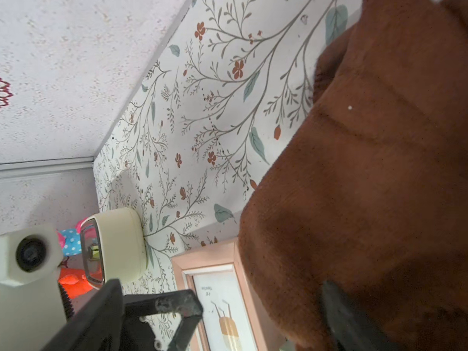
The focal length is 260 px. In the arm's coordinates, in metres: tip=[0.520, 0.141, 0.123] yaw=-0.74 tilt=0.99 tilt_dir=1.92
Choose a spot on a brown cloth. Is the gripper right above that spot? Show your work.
Brown cloth: pixel (423, 196)
Where the gripper would land: (260, 279)
Gap right in the picture ≈ 0.040 m
Gap up in the picture ≈ 0.032 m
Picture right, in the arm's axes = (cos(yaw), sin(yaw)) = (cos(-0.74), sin(-0.74)) = (0.738, -0.674)
Picture up, in the arm's axes = (-sin(yaw), cos(yaw)) = (0.674, 0.738)
Move = gap right × picture right + gap up × picture up = 0.040 × (0.738, -0.674) + 0.032 × (0.674, 0.738) = (0.051, -0.003) m
Goal = tip + move = (0.520, 0.141) + (0.051, -0.003) = (0.571, 0.138) m
Distance to move = √(0.051² + (-0.003)²) = 0.051 m
Lined up (within 0.02 m)? 0.051 ≥ 0.02, so no
